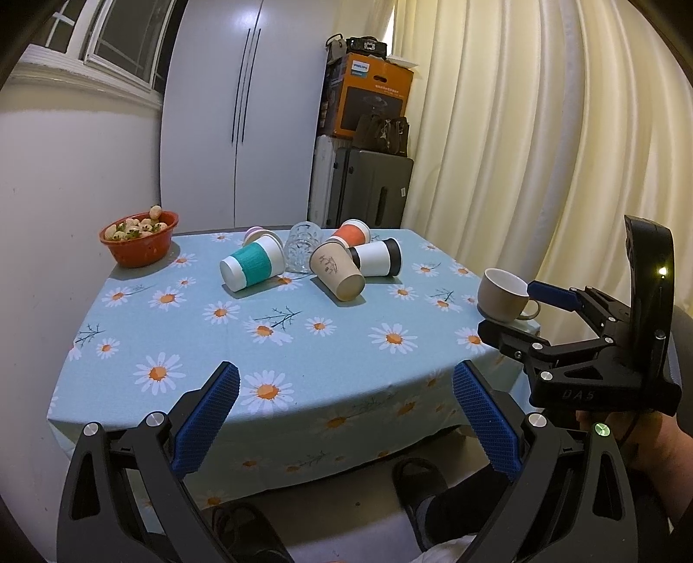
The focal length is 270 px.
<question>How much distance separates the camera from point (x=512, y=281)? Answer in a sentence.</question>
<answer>I'd estimate 45.0 cm.</answer>
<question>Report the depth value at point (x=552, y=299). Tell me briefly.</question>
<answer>Maybe 19.7 cm.</answer>
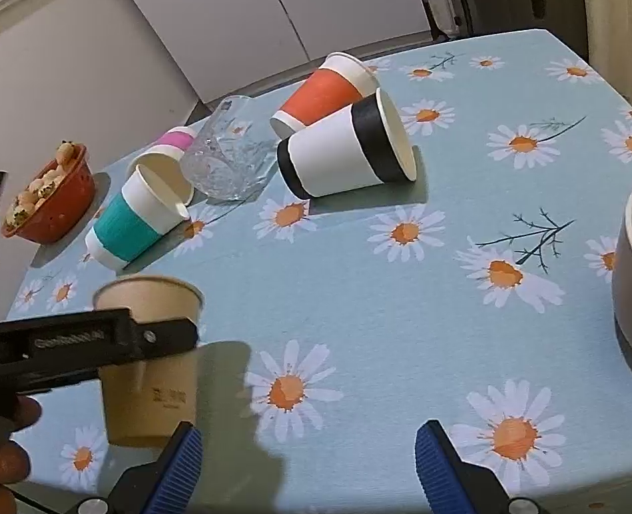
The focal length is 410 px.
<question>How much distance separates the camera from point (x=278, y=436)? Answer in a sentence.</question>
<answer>I'd estimate 21.6 cm.</answer>
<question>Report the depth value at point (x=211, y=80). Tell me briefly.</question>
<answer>Maybe 161.2 cm.</answer>
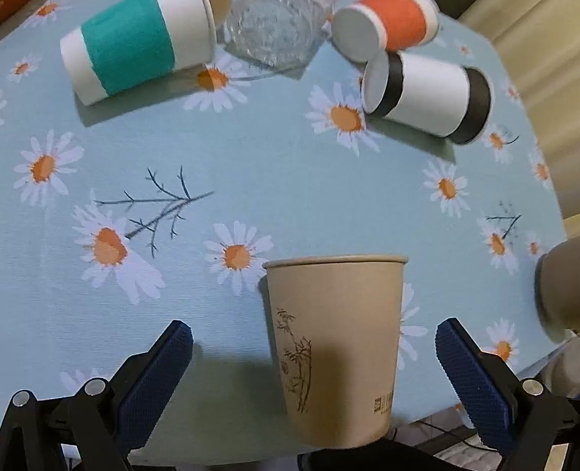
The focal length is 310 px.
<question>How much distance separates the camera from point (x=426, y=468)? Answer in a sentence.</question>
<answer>I'd estimate 27.5 cm.</answer>
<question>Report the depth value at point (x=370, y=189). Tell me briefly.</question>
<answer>Maybe 21.1 cm.</answer>
